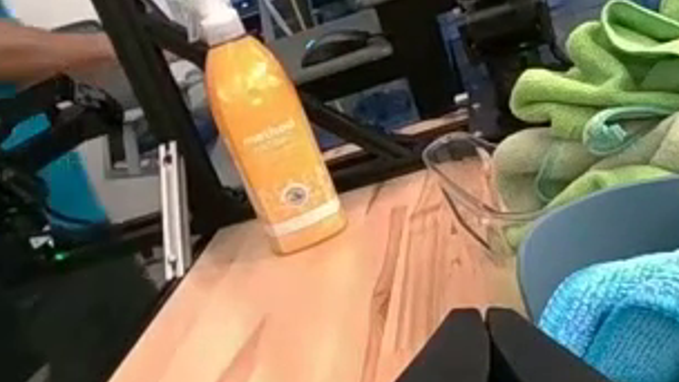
Tell me the distance between the camera and the spot at pixel (7, 363). A rough figure will do.
Answer:
2.71 m.
Distance, the spot at pixel (7, 363) to the spot at pixel (610, 240)? A rough figure will do.
Answer:
2.81 m.
Could you tell me how far apart the spot at pixel (85, 246) and the spot at pixel (273, 123) really are? A rough figure will do.
Answer:
0.37 m.
What's the camera's distance to the spot at pixel (610, 240)? A rough figure will do.
Answer:
0.27 m.
What's the straight distance from the spot at pixel (481, 30) over to the spot at pixel (575, 195)? A rough figure will do.
Answer:
0.35 m.
